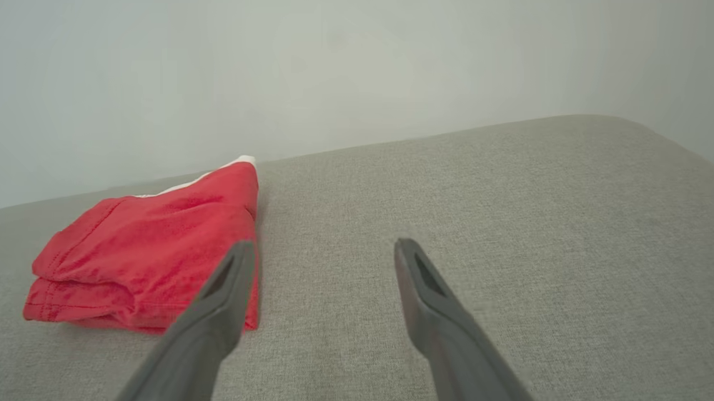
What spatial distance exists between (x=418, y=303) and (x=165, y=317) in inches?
7.16

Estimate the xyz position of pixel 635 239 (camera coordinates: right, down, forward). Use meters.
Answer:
(0.195, 0.027, 0.248)

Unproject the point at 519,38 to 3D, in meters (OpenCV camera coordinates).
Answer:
(0.238, -0.237, 0.548)

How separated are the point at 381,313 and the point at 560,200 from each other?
18.5cm

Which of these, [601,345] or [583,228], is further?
[583,228]

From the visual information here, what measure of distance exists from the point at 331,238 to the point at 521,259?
0.143 metres

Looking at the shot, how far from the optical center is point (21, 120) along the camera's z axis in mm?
589

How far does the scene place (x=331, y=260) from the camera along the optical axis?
0.265 meters

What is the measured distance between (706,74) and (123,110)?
3.113ft

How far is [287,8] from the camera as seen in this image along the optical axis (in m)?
0.524

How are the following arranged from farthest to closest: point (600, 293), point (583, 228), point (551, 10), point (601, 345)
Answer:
point (551, 10) > point (583, 228) > point (600, 293) > point (601, 345)

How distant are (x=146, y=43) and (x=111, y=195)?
25.4 cm

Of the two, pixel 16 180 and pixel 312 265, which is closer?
pixel 312 265

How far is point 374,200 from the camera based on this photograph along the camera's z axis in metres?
0.329

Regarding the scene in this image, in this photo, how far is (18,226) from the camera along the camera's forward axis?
0.406 metres

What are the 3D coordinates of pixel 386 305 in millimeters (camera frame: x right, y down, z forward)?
(19, 70, 224)

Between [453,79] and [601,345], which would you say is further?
[453,79]

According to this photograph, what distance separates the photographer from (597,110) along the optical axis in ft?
1.960

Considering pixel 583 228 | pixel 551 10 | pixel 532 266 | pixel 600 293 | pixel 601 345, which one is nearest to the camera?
pixel 601 345

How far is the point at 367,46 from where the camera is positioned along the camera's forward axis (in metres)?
0.551

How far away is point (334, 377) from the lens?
18.8 centimetres

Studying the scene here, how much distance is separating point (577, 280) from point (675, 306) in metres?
0.051

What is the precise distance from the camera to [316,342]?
8.17 inches
